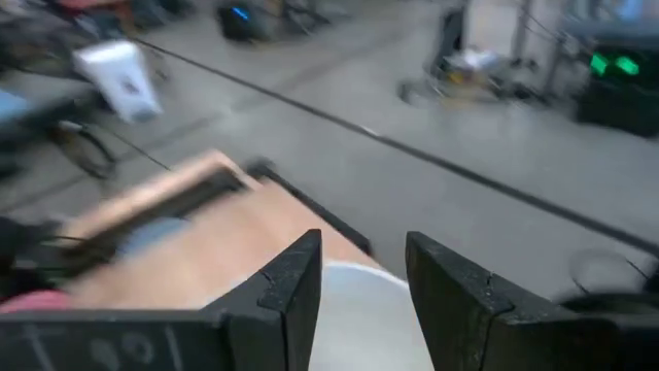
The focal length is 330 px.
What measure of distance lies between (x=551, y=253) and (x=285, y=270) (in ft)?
5.724

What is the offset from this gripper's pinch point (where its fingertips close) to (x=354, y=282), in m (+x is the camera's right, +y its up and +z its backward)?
(0.007, -0.068, -0.192)

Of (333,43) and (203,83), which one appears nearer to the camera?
(203,83)

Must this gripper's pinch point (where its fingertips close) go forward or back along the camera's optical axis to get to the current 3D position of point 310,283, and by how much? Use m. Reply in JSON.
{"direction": "back", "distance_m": 0.025}

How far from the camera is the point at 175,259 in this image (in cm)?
35.1

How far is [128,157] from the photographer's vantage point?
2.683 m

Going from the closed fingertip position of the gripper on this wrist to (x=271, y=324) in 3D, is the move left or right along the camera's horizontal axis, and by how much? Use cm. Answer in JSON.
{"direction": "left", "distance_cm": 2.1}

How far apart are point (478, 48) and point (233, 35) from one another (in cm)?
320.5

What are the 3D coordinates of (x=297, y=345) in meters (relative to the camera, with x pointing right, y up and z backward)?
(-0.008, -0.034, -0.071)

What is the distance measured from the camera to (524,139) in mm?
2196

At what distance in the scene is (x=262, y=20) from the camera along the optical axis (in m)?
4.145

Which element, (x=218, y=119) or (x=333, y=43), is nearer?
(x=218, y=119)

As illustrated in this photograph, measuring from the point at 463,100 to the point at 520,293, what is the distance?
293.6cm

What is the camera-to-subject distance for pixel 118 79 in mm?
3059

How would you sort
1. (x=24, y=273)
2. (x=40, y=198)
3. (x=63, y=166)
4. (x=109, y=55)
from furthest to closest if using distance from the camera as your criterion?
(x=109, y=55) > (x=63, y=166) > (x=40, y=198) > (x=24, y=273)

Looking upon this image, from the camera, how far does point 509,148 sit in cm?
213.7

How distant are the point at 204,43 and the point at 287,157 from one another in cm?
342.5

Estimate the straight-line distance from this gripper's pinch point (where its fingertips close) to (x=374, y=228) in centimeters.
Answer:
165.4

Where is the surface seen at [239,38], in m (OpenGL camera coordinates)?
(-1.312, 2.045, -4.522)

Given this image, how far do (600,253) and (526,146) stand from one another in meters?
0.879

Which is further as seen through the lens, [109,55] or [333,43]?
[333,43]

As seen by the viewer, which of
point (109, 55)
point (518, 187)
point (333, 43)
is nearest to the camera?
point (518, 187)

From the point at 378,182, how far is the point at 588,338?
200.9 centimetres

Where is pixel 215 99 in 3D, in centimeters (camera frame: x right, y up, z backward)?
(-121.5, 90.0, -336.5)

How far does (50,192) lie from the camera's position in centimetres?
237.7

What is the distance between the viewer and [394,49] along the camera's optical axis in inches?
149.94

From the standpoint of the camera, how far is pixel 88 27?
11.175 feet
